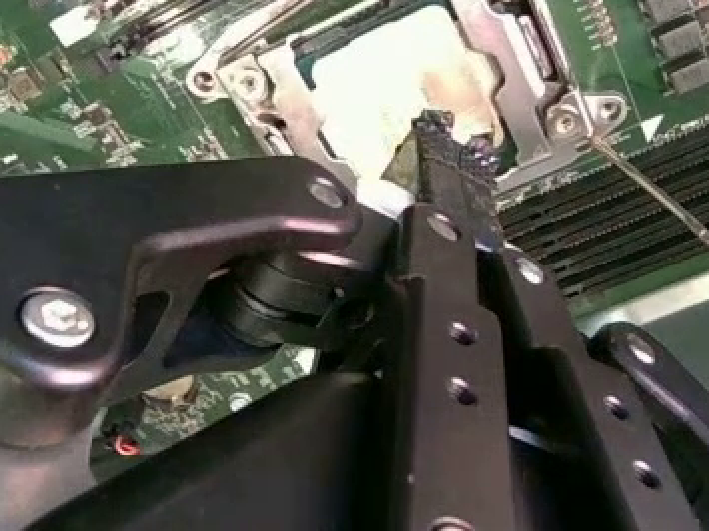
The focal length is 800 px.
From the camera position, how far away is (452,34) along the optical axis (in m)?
0.193

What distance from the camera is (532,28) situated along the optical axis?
194 millimetres

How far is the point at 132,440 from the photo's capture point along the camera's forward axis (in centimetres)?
26.6

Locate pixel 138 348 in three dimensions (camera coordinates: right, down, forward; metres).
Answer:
(-0.026, 0.010, 0.095)

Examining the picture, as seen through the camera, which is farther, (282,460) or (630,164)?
(630,164)

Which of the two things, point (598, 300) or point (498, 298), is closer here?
point (498, 298)

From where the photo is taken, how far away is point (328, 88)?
0.202 meters

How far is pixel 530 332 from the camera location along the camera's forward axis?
0.351 ft

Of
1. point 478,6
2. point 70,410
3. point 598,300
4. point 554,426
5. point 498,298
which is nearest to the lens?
point 70,410

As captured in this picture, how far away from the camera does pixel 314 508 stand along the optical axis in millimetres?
71

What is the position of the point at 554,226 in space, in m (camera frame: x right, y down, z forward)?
(0.058, -0.011, 0.228)

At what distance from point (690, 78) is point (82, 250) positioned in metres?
0.168

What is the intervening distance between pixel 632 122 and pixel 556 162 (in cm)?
2.3

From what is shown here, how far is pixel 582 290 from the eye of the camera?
23.9 centimetres

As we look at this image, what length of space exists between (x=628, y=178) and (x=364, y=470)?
16.5 centimetres

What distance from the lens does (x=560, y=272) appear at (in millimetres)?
236

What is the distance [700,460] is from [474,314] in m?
0.036

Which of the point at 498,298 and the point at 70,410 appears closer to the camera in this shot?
the point at 70,410

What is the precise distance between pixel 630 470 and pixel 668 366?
4.0 centimetres

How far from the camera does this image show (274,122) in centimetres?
21.2

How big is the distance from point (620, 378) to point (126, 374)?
0.200 ft

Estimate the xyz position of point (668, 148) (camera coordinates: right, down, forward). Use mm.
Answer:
(86, -32, 213)

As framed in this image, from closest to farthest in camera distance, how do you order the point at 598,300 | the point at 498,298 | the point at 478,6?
the point at 498,298 → the point at 478,6 → the point at 598,300
